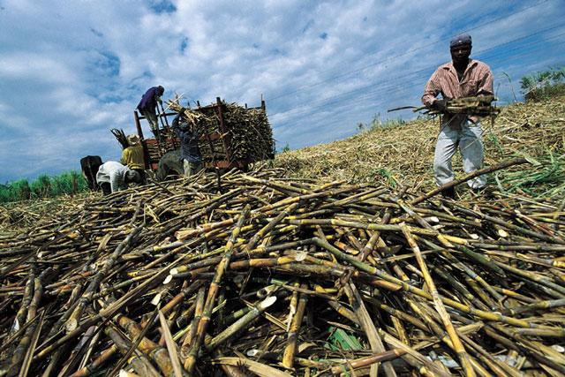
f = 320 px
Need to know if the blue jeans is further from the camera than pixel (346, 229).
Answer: Yes
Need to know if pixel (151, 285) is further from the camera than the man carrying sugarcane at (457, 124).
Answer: No
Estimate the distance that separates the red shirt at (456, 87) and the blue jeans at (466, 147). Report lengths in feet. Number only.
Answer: 2.2
